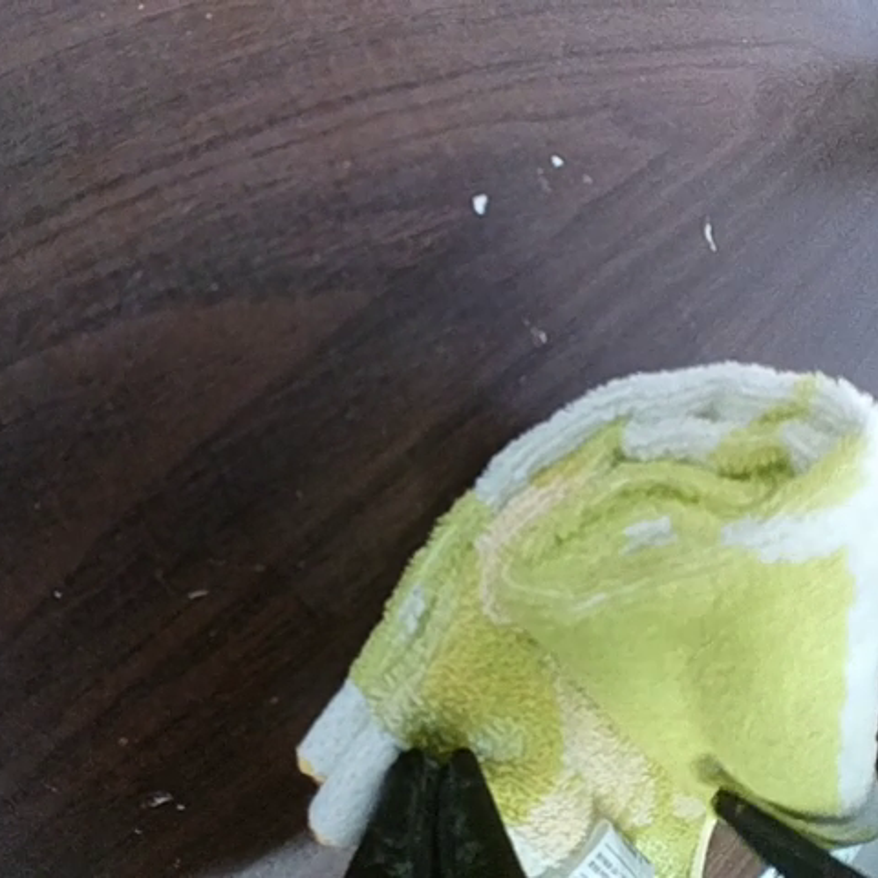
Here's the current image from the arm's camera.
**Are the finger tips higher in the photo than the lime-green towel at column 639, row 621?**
no

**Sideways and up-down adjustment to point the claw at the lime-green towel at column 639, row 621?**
27 mm right and 35 mm up

